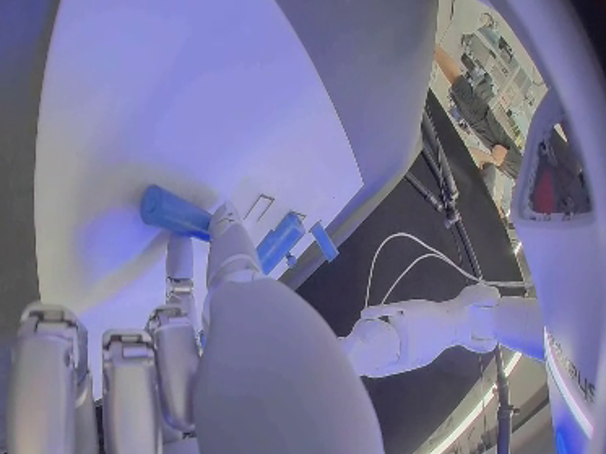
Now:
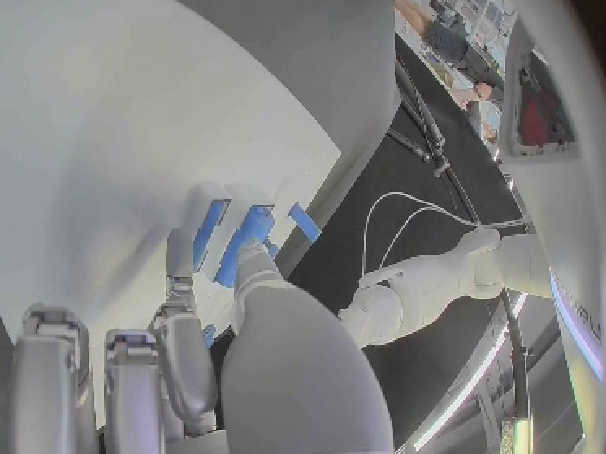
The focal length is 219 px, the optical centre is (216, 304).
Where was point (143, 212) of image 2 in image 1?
[196, 188]
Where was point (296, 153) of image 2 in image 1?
[329, 174]
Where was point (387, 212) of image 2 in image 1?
[395, 251]
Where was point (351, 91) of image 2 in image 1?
[384, 128]
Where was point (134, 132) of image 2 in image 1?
[210, 107]
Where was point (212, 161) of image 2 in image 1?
[263, 159]
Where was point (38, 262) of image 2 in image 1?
[87, 205]
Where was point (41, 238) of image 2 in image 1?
[98, 179]
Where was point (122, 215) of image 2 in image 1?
[178, 184]
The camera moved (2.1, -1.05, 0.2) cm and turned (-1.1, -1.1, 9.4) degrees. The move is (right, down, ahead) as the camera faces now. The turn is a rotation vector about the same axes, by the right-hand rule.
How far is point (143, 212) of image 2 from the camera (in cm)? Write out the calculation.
Same point in image 1: (196, 188)
Lens distortion: too large to triangulate
Depth ≈ 10.5 cm
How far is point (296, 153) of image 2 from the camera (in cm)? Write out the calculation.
Same point in image 1: (329, 174)
Lens distortion: too large to triangulate
Depth ≈ 17.7 cm
